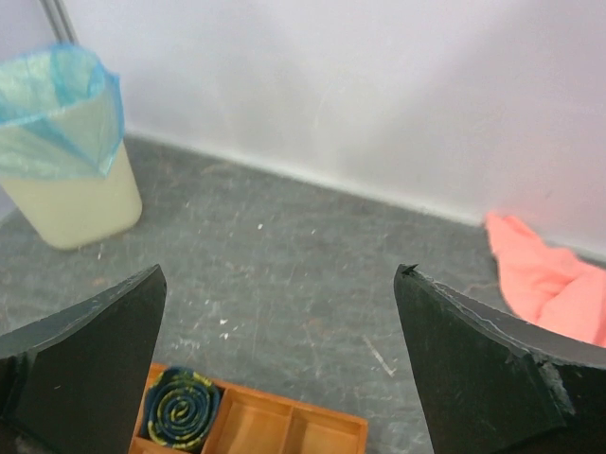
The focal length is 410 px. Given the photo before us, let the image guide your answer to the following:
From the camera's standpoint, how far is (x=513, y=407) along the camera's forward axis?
7.6 cm

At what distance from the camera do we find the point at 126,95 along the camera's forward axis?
35.94 inches

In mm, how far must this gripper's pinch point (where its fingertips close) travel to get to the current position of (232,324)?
491

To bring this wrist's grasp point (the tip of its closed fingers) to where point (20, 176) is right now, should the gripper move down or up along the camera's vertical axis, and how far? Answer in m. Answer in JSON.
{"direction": "up", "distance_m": 0.089}

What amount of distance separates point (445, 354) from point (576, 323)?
58.6 cm

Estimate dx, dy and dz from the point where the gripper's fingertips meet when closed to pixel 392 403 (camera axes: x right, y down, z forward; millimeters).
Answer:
(125, 212, 387)

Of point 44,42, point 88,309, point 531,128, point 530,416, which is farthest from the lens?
point 44,42

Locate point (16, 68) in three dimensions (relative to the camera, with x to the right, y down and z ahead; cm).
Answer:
(-46.0, -25.5, 63.0)

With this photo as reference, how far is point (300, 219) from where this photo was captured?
76.4 cm

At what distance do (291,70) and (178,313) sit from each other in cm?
45.5

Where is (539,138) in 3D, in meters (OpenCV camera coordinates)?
(0.361, -0.136, 0.642)

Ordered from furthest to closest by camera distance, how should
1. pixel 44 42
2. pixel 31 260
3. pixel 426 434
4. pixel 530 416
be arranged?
pixel 44 42 → pixel 31 260 → pixel 426 434 → pixel 530 416

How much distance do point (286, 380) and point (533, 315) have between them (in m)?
0.37

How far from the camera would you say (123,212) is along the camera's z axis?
2.335 feet

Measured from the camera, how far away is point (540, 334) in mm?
88

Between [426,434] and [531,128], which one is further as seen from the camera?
[531,128]

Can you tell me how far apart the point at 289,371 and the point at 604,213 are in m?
0.57

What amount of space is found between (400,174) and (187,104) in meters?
0.47

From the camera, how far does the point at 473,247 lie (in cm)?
72.2

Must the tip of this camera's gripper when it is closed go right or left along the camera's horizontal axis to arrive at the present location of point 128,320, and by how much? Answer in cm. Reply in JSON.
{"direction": "left", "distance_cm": 3.9}

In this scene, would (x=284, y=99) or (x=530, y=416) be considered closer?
(x=530, y=416)

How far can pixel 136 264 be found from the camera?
68.9 cm

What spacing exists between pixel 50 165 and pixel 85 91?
0.556ft

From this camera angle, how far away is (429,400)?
0.12 metres

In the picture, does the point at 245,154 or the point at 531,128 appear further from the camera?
the point at 245,154

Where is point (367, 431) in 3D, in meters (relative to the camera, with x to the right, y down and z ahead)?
(0.080, 0.255, 0.511)

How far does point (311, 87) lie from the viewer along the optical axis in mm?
729
